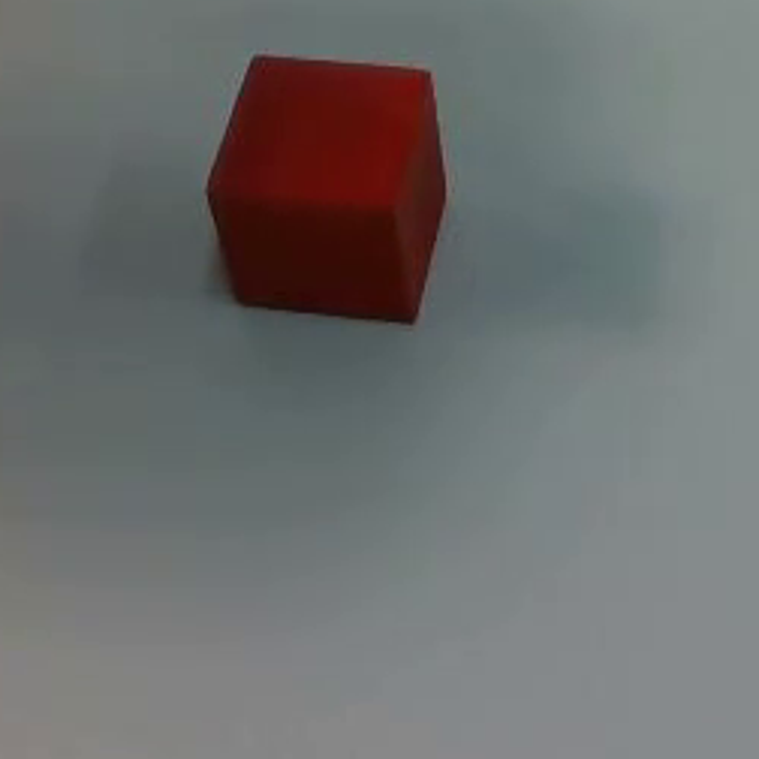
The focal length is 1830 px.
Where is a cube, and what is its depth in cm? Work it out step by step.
Location: (329, 176)
Edge pixels: (315, 310), (338, 64)
Span in pixels = √((338 - 315)² + (310 - 64)²) = 247 px
Physical span ≈ 6.5 cm
Depth = focal length × physical span / span in pixels = 1830 × 6.5 / 247 = 48.2 cm
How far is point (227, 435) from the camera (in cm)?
46.3
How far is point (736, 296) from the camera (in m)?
0.482
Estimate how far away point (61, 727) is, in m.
0.413
